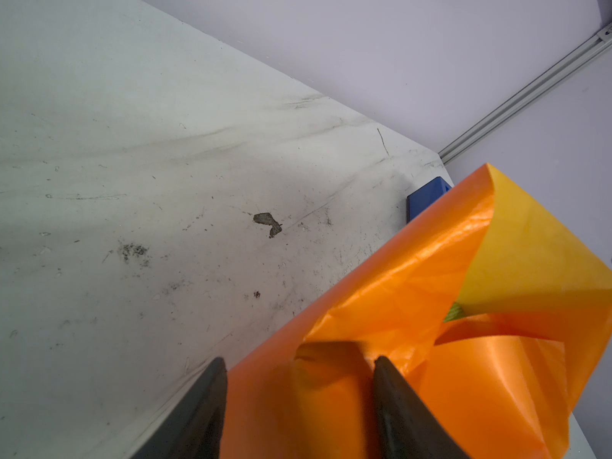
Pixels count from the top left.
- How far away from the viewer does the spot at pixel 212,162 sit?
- 260 mm.
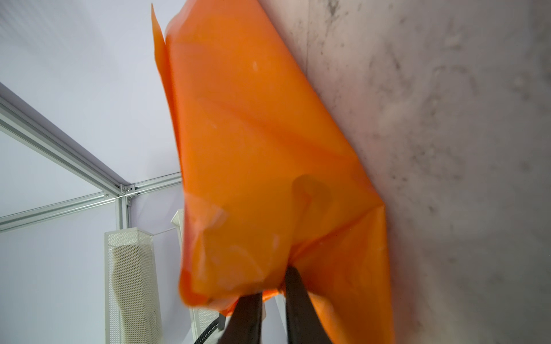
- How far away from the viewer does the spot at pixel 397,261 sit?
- 88 mm.
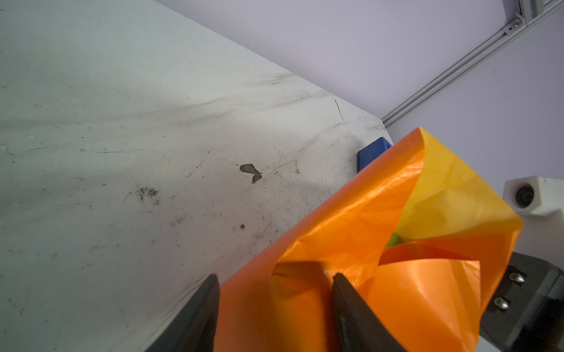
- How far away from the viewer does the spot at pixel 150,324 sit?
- 150 mm.
